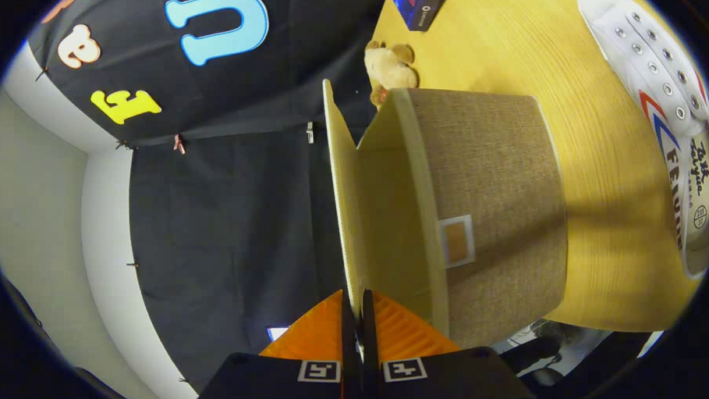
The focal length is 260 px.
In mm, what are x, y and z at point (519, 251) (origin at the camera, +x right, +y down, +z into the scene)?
(139, 52, 181)

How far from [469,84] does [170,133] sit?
1.405 meters

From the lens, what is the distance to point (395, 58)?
0.474m

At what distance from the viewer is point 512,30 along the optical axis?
19.3 centimetres

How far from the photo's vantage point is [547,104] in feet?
0.649

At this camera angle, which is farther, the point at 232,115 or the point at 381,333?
the point at 232,115

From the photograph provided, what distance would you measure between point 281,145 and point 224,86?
416 mm

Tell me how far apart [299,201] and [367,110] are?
561 millimetres

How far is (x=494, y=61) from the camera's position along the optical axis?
252 millimetres

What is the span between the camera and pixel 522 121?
19.8 cm

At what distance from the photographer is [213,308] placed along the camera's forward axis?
938 millimetres

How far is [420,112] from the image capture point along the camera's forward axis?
17.7cm

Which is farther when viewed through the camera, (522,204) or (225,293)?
(225,293)

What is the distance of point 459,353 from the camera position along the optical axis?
2.67 inches

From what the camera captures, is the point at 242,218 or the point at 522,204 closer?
the point at 522,204

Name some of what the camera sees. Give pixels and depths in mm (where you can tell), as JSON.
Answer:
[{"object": "table", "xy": [539, 37], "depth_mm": 163}, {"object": "plush toy", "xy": [388, 69], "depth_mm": 488}, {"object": "fabric box", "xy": [491, 208], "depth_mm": 178}, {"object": "white shoe", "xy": [662, 106]}]

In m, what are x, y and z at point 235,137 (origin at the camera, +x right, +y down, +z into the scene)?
(-0.585, -0.343, 1.122)

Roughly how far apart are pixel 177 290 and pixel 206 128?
0.923 metres
